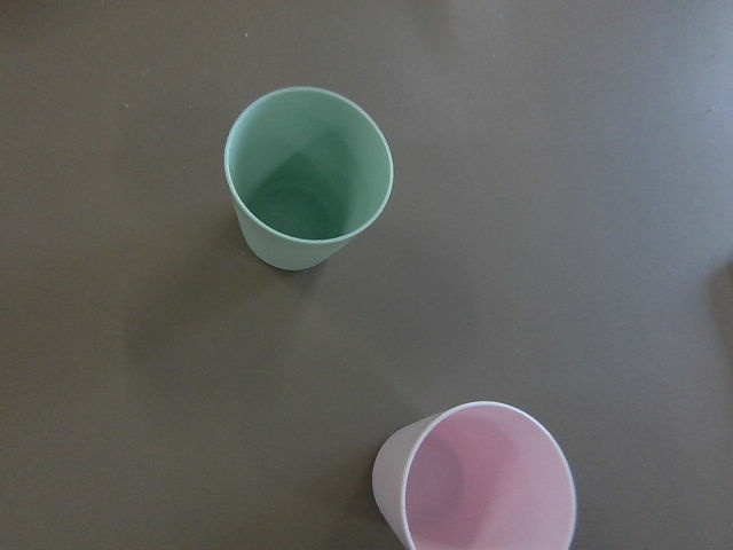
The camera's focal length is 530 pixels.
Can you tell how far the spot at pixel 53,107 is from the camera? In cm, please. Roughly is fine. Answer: That's 31 centimetres.
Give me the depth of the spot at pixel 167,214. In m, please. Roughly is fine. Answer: 0.31 metres from the camera.
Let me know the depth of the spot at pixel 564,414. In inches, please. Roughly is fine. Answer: 14 inches, roughly.
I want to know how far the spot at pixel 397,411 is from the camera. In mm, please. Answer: About 317 millimetres.
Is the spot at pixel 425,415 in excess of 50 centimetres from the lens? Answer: No
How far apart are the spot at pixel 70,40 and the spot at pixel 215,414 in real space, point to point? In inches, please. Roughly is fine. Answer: Close to 10 inches.
